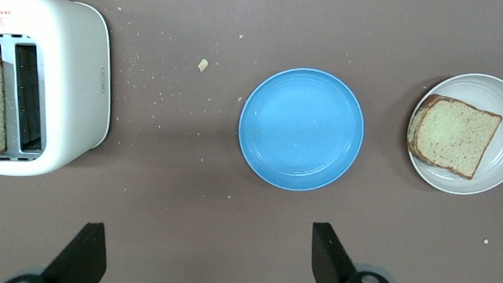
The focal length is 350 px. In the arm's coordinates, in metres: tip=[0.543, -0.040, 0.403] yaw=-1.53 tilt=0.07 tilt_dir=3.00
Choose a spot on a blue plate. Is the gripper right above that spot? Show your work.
Blue plate: at (300, 122)
Spot straight below the gripper: (229, 95)
Error right in the image ≈ 0.115 m
Error up in the image ≈ -0.047 m
Image right, in the arm's axes = (cos(yaw), sin(yaw)) = (cos(-1.53), sin(-1.53)) = (0.041, -0.999)
Image up, in the arm's axes = (-sin(yaw), cos(yaw)) = (0.999, 0.041)
Move = error right × image right + error up × image up = 0.115 × (0.041, -0.999) + (-0.047) × (0.999, 0.041) = (-0.042, -0.117) m
Goal = tip + move = (0.543, -0.040) + (-0.042, -0.117) = (0.501, -0.157) m
Distance to move = √((-0.042)² + (-0.117)²) = 0.124 m
Lined up (within 0.02 m)? 0.124 ≥ 0.02, so no
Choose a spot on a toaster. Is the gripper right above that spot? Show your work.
Toaster: at (51, 39)
Spot straight below the gripper: (229, 95)
Error right in the image ≈ -0.199 m
Error up in the image ≈ 0.094 m
Image right, in the arm's axes = (cos(yaw), sin(yaw)) = (cos(-1.53), sin(-1.53)) = (0.041, -0.999)
Image up, in the arm's axes = (-sin(yaw), cos(yaw)) = (0.999, 0.041)
Move = error right × image right + error up × image up = -0.199 × (0.041, -0.999) + 0.094 × (0.999, 0.041) = (0.086, 0.203) m
Goal = tip + move = (0.543, -0.040) + (0.086, 0.203) = (0.629, 0.163) m
Distance to move = √(0.086² + 0.203²) = 0.220 m
Lined up (within 0.02 m)? 0.220 ≥ 0.02, so no
